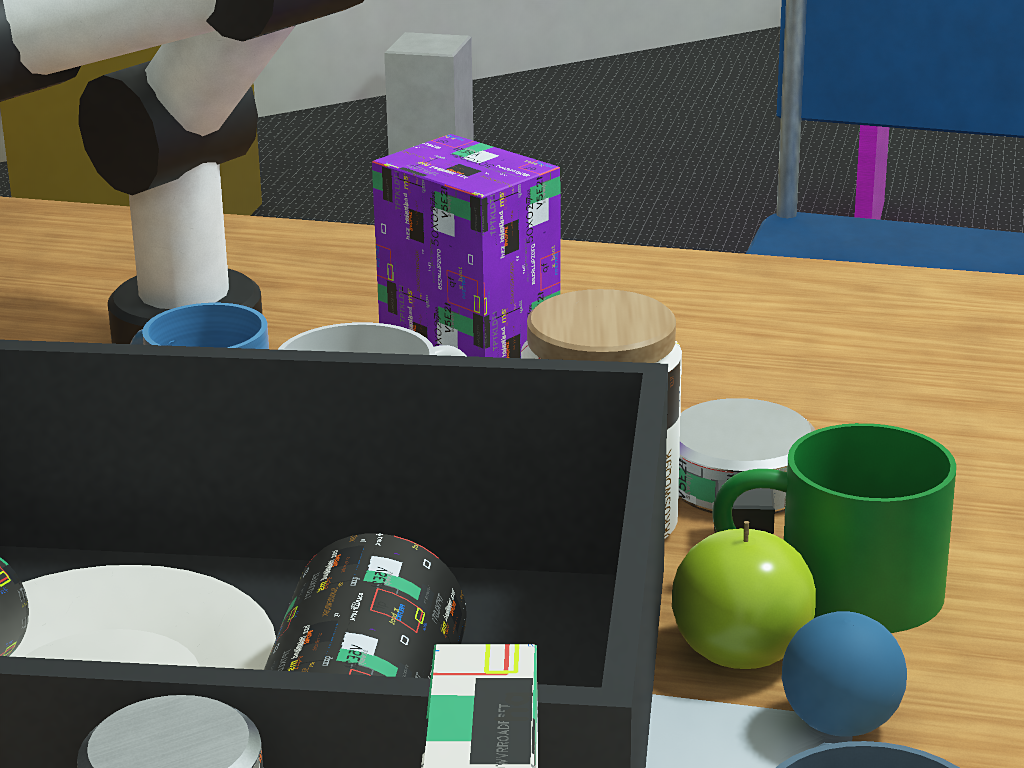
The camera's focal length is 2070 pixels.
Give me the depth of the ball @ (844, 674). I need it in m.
Around 0.922 m
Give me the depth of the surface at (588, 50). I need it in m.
Around 5.116 m
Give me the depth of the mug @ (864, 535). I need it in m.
Around 1.009 m
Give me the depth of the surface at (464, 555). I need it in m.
Around 1.086 m
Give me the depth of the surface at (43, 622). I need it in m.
Around 1.029 m
